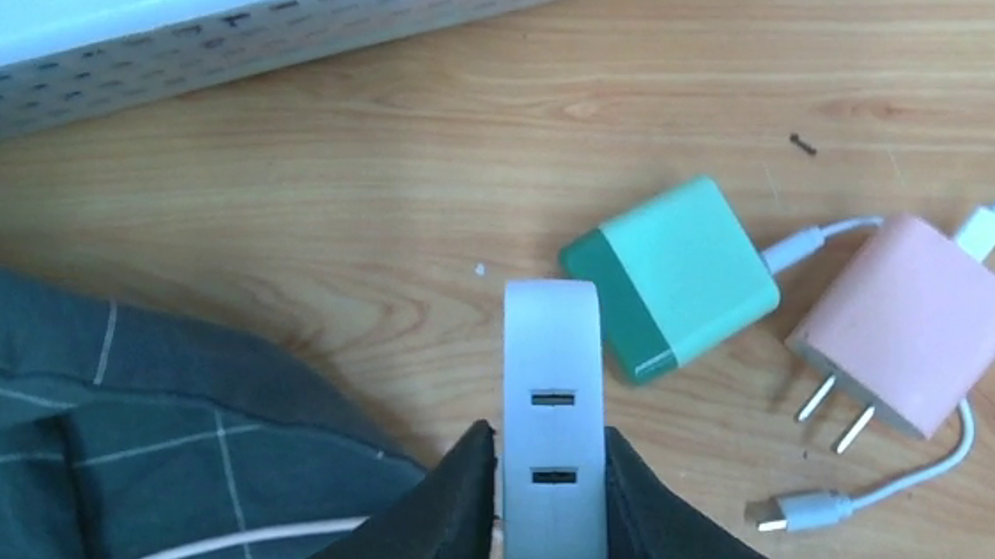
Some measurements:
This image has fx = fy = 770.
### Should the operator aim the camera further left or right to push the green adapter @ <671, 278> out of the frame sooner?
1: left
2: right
1

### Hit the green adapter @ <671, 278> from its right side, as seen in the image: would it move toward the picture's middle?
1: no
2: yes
2

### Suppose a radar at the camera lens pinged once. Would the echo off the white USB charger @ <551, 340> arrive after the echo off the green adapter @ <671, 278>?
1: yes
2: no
2

